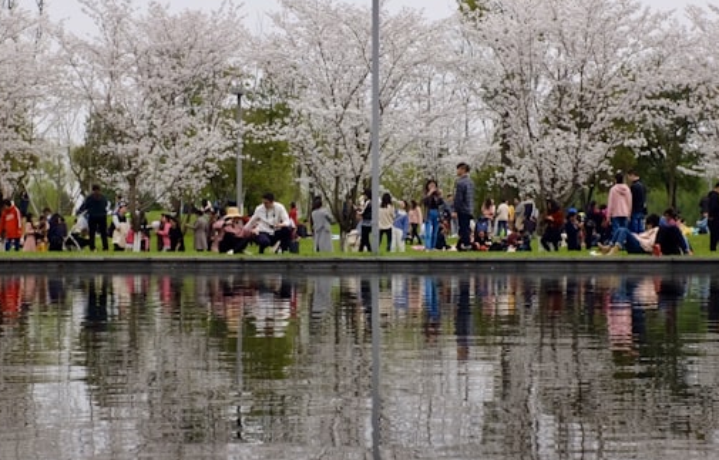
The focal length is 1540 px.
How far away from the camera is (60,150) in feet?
222

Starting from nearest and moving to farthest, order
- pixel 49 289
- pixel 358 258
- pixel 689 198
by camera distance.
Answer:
pixel 49 289
pixel 358 258
pixel 689 198

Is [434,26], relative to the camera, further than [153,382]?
Yes

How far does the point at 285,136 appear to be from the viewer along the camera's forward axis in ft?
180

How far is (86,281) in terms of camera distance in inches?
1079

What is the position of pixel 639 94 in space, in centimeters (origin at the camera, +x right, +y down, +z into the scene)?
(967, -466, 5294)

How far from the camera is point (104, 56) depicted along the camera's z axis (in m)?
56.1

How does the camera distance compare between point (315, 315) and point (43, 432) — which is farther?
point (315, 315)

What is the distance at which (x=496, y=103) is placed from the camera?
180 ft

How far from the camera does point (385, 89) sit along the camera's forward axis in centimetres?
5538

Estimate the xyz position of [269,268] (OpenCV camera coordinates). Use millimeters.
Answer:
(-1778, 762, 30503)

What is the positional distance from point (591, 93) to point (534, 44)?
2723mm

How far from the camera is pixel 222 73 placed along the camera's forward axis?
5664 centimetres

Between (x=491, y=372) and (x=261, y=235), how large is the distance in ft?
81.2

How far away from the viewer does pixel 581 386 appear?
10.3m

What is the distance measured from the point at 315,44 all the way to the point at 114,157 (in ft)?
28.9

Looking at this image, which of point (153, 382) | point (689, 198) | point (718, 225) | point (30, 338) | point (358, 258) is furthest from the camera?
point (689, 198)

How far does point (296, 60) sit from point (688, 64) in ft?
45.9

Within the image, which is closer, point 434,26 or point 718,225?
point 718,225

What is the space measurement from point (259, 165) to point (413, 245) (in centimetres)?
2152

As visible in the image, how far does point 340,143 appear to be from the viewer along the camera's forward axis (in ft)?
176

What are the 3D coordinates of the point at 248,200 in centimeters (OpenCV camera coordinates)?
(-506, -136, 7016)

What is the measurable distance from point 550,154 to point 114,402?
1701 inches
